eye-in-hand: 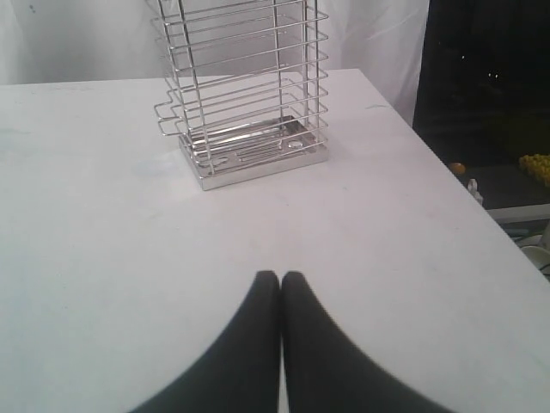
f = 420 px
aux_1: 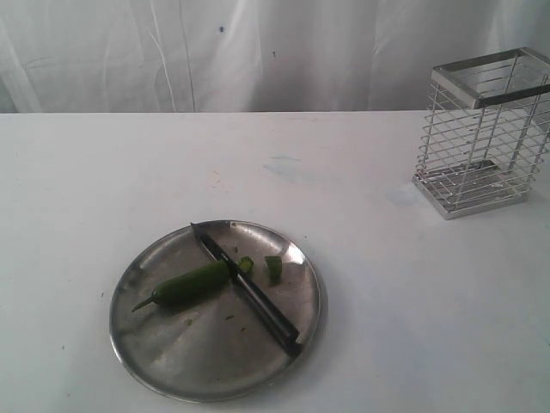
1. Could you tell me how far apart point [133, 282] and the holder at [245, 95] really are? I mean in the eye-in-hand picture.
Roughly 366 mm
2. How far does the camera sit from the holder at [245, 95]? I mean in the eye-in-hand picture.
Roughly 630 mm
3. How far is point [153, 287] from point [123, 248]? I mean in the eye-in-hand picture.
Roughly 59 mm
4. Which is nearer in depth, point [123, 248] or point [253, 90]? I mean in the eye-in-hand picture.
Point [123, 248]
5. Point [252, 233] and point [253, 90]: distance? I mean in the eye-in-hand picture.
Roughly 336 mm
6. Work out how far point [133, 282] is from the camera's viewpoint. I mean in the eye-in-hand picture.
Roughly 342 mm
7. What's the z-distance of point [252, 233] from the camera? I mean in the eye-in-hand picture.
Roughly 391 mm
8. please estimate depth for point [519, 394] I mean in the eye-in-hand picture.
Roughly 267 mm
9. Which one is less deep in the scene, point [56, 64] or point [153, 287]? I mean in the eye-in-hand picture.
Point [153, 287]
